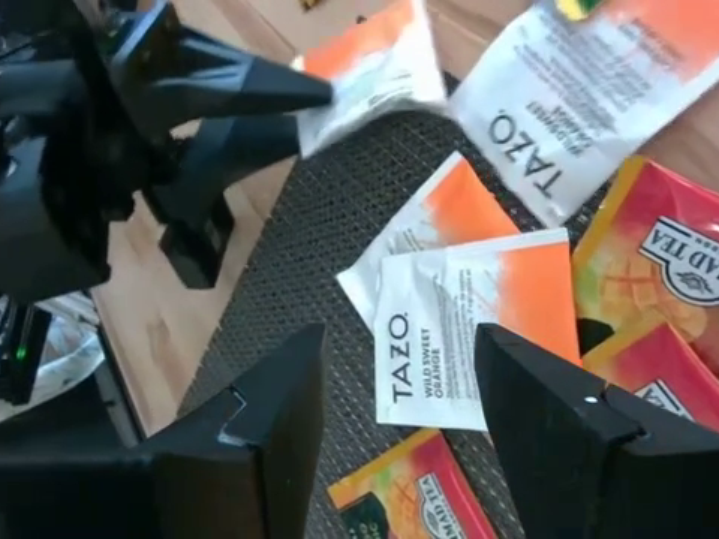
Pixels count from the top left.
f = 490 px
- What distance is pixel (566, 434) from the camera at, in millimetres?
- About 70 millimetres from the camera.
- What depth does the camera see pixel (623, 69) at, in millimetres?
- The depth is 145 millimetres.
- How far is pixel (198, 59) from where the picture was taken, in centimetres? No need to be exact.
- 20 centimetres, roughly.
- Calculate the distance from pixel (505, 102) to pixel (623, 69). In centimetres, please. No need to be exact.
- Around 4 centimetres, point to point.
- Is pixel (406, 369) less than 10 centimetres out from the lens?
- No.
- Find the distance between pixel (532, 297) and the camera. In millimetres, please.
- Maybe 160 millimetres.
